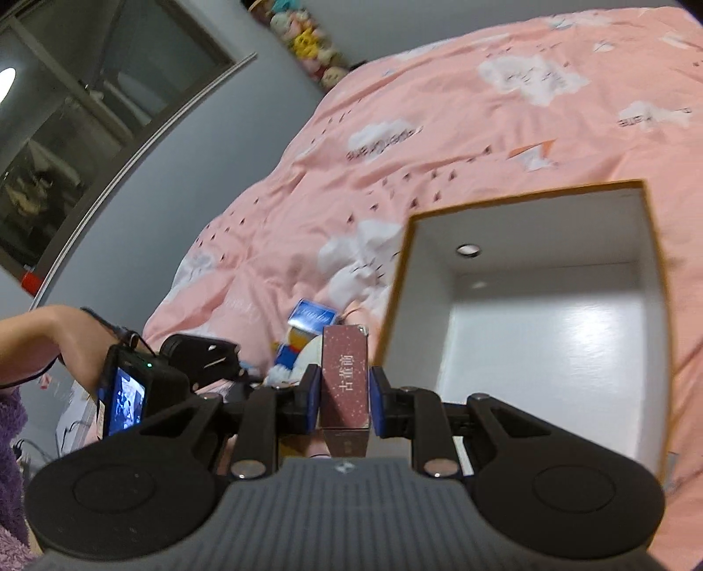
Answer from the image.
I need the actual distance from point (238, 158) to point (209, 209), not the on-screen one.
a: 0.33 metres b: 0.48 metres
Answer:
a
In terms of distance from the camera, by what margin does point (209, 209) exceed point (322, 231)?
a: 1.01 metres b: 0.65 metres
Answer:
a
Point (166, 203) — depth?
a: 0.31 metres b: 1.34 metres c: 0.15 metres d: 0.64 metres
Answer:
b
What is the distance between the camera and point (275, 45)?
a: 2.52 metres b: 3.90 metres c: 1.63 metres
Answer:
c
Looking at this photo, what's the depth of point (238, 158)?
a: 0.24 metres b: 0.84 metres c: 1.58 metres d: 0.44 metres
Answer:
c
